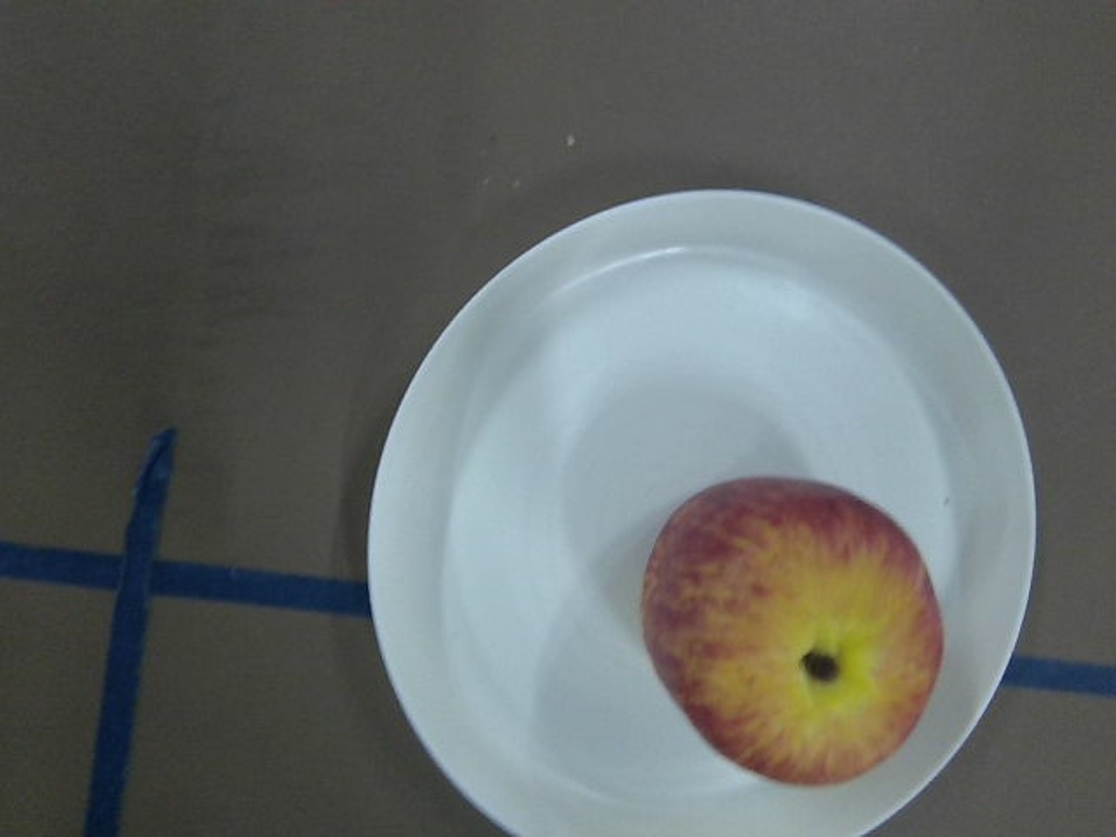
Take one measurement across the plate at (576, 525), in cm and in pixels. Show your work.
Actual span ~ 19.8 cm
Opposite edges: (370, 513), (1034, 513)
Span in the image = 1034 - 370 = 664 px
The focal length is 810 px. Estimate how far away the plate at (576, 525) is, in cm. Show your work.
Distance from the camera = focal length * actual span / span in the image = 810 * 19.8 / 664 = 24.2 cm
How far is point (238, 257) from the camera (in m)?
0.22
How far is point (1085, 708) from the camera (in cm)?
25.0
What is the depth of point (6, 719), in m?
0.21
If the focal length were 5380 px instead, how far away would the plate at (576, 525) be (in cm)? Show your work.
Distance from the camera = focal length * actual span / span in the image = 5380 * 19.8 / 664 = 160.4 cm
